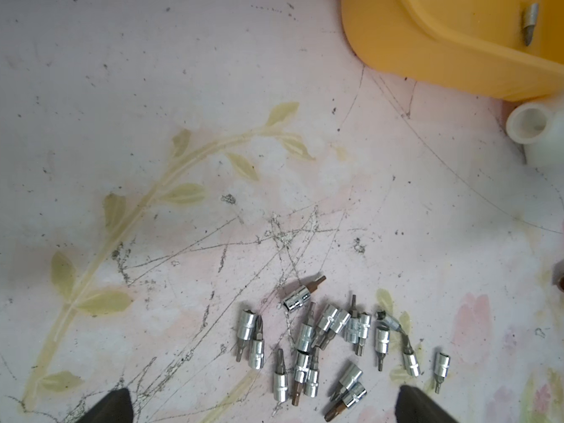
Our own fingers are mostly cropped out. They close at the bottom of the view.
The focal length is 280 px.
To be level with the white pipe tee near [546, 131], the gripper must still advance 19.7 cm.
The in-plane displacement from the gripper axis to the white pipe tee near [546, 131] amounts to 24.4 cm right and 6.0 cm up.
